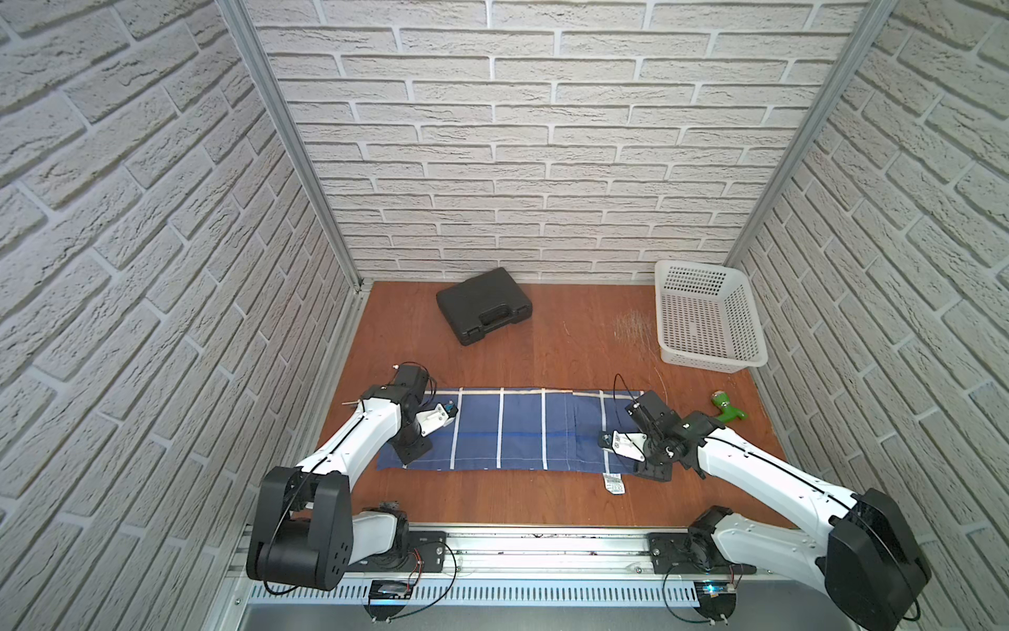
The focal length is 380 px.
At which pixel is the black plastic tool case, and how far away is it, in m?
(486, 301), 1.115 m
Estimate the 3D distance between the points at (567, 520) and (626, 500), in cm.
13.6
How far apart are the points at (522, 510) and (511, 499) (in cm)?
3.3
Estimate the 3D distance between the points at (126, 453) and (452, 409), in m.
0.498
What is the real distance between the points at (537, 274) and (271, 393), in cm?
79.7
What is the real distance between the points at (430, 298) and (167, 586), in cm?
81.1
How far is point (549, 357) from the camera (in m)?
1.059
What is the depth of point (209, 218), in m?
0.670
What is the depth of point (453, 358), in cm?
104.9
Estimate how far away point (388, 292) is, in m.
1.216
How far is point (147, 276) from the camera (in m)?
0.552
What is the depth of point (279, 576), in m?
0.412
